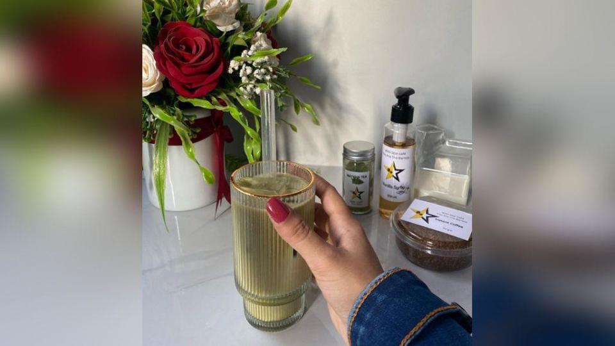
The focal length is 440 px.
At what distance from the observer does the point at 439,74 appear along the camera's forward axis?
0.91 meters

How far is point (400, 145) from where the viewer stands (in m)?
0.83

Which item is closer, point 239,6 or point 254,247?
point 254,247

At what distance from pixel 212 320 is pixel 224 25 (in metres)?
0.48

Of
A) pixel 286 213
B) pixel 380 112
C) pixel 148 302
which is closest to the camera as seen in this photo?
pixel 286 213

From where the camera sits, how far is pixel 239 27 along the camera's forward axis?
2.64 ft

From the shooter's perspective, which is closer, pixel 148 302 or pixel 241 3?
pixel 148 302

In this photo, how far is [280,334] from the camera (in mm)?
607

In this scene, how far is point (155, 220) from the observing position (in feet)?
2.83

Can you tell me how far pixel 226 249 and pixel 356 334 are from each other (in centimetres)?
36

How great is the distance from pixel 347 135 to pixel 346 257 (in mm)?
519

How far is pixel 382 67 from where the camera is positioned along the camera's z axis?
94cm

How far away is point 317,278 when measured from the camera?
0.56m

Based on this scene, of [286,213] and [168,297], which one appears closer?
[286,213]

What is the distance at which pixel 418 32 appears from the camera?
0.89 meters

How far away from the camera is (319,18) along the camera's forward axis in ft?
3.04

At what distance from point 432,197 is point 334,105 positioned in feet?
1.05

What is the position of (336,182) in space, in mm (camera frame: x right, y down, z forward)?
(66, 22, 1001)

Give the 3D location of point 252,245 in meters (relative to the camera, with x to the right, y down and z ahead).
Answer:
(-0.07, 0.09, 0.55)

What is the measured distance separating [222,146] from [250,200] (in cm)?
35

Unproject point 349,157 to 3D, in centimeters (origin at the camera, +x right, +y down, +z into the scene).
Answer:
(8, -3, 85)

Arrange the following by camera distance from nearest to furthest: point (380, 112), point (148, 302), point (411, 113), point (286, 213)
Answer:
1. point (286, 213)
2. point (148, 302)
3. point (411, 113)
4. point (380, 112)

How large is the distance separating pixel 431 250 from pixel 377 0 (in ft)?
1.65
